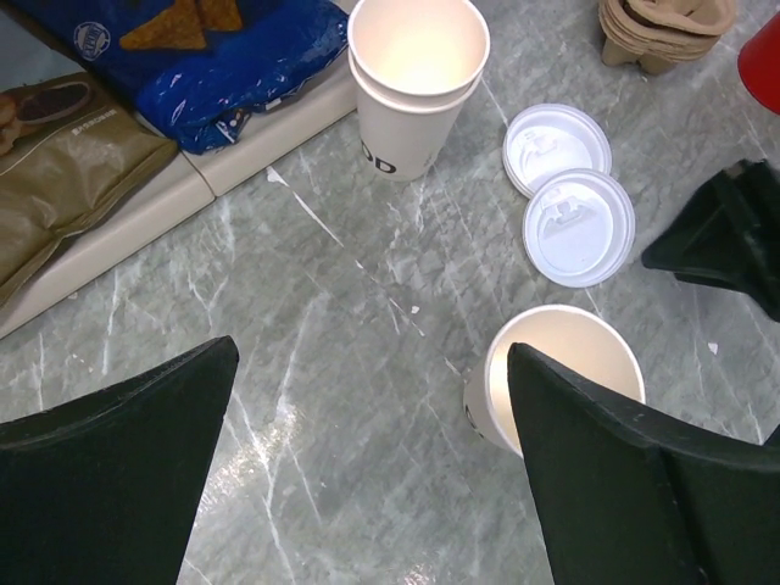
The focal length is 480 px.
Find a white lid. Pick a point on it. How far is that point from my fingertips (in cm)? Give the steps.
Where the fingertips would meet: pixel (369, 352), depth ~ 14.9 cm
White lid: pixel (578, 224), depth ~ 38.2 cm
Forward = object depth - fingertip depth = 38.2 - 14.9 = 23.3 cm
Right of the fingertips ~ 15.8 cm
Down from the fingertips ~ -7.4 cm
Straight-line distance = sqrt(forward**2 + right**2 + down**2) = sqrt(23.3**2 + 15.8**2 + (-7.4)**2) = 29.1 cm
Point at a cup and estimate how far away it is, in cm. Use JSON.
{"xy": [573, 335], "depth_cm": 27.6}
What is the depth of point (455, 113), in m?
0.319
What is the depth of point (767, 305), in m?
0.249
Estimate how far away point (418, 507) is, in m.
0.330
